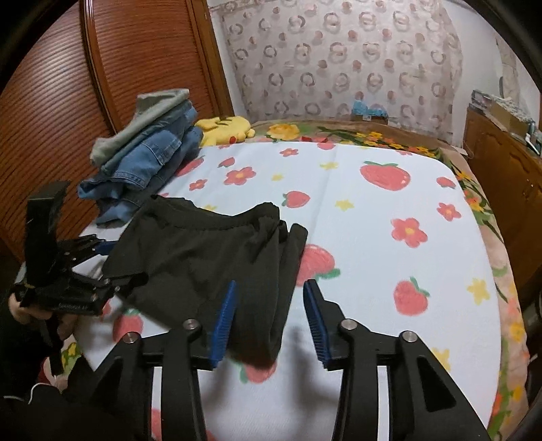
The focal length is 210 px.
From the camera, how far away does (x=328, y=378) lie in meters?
0.11

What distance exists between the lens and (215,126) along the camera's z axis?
3.314 ft

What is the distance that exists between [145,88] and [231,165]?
2.691 feet

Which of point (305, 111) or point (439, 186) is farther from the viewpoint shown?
point (305, 111)

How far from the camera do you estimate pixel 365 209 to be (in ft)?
0.73

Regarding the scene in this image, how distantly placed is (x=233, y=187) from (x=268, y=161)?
0.09 m

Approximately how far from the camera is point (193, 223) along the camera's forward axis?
0.21 m

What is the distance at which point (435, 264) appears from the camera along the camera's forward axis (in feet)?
0.51

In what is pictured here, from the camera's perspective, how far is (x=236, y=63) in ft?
5.40

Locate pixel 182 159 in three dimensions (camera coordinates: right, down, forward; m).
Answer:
(-0.181, -0.151, 0.395)

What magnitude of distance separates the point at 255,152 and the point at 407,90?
6.067 feet

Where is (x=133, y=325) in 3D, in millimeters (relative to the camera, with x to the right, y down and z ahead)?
(-137, 95, 163)

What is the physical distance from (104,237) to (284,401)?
362 mm

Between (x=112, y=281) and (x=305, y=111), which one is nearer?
(x=112, y=281)

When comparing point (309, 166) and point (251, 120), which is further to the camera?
point (251, 120)

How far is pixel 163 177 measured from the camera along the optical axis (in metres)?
0.35

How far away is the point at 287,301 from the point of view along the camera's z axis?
0.508 ft
